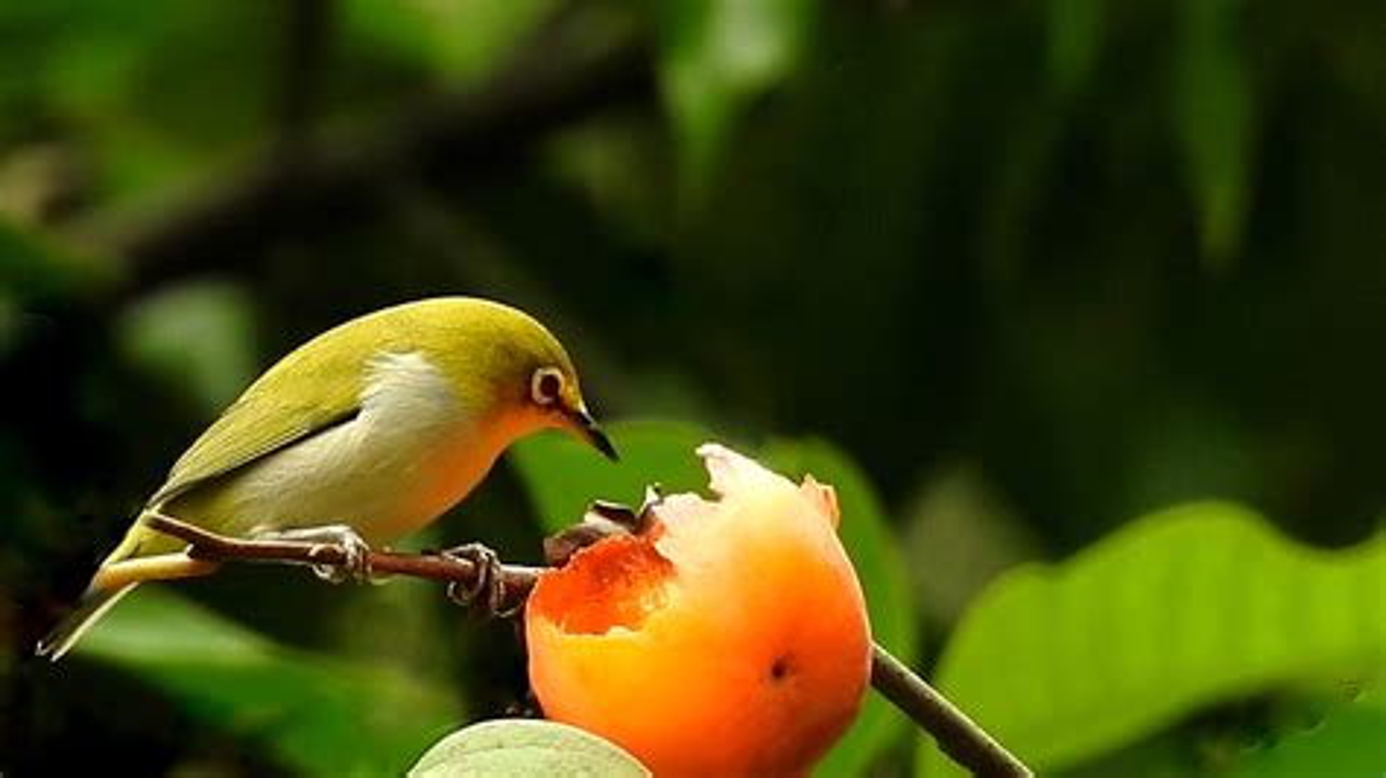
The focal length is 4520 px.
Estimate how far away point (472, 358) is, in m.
0.78
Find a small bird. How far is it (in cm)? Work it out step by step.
Location: (355, 440)
Edges: (39, 644), (559, 346)
Size in pixels = √((559 - 39)² + (644 - 346)²) = 599 px
Physical size ≈ 10.5 cm
Distance = focal length · physical size / size in pixels = 4520 · 10.5 / 599 = 79.2 cm
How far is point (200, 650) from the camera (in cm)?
115.3
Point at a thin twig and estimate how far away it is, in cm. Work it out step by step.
Location: (337, 557)
Edges: (144, 522), (536, 580)
Size in pixels = √((536 - 144)² + (580 - 522)²) = 396 px
Physical size ≈ 6.5 cm
Distance = focal length · physical size / size in pixels = 4520 · 6.5 / 396 = 74.2 cm
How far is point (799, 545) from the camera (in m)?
0.75
